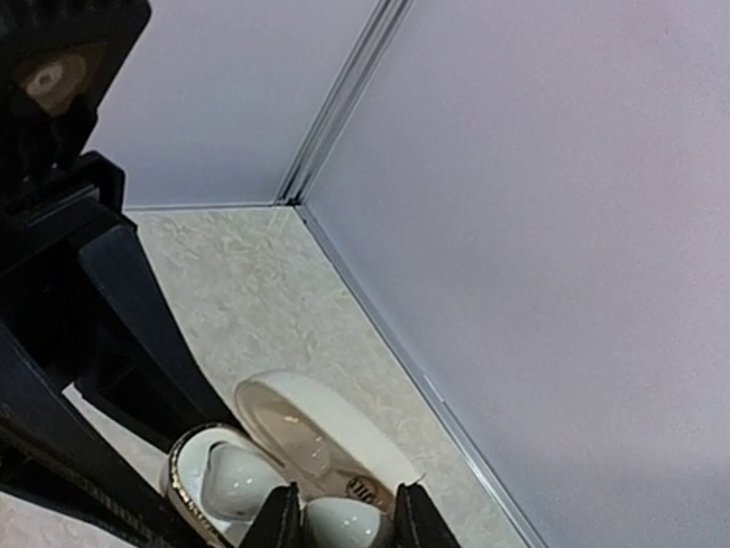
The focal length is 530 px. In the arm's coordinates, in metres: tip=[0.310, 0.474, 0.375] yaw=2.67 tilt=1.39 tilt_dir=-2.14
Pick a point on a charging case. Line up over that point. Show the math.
Charging case: pixel (322, 442)
Going straight down, the gripper lands at: (346, 508)
Error right in the picture ≈ -0.004 m
Error up in the picture ≈ 0.015 m
Picture right, in the arm's axes = (cos(yaw), sin(yaw)) = (cos(2.67), sin(2.67)) = (-0.891, 0.454)
Picture up, in the arm's axes = (-sin(yaw), cos(yaw)) = (-0.454, -0.891)
Move = error right · picture right + error up · picture up = -0.004 · (-0.891, 0.454) + 0.015 · (-0.454, -0.891) = (-0.003, -0.015) m
Target = tip + move = (0.310, 0.474) + (-0.003, -0.015) = (0.307, 0.459) m
Length of the move = √((-0.003)² + (-0.015)²) = 0.015 m
Lined up already (within 0.02 m)? 0.015 < 0.02, so yes
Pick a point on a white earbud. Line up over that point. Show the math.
White earbud: pixel (346, 533)
Going straight down, the gripper lands at: (346, 508)
Error right in the picture ≈ -0.003 m
Error up in the picture ≈ -0.008 m
Picture right, in the arm's axes = (cos(yaw), sin(yaw)) = (cos(2.67), sin(2.67)) = (-0.891, 0.454)
Picture up, in the arm's axes = (-sin(yaw), cos(yaw)) = (-0.454, -0.891)
Move = error right · picture right + error up · picture up = -0.003 · (-0.891, 0.454) + (-0.008) · (-0.454, -0.891) = (0.006, 0.006) m
Target = tip + move = (0.310, 0.474) + (0.006, 0.006) = (0.316, 0.480) m
Length of the move = √(0.006² + 0.006²) = 0.008 m
Lined up already (within 0.02 m)? 0.008 < 0.02, so yes
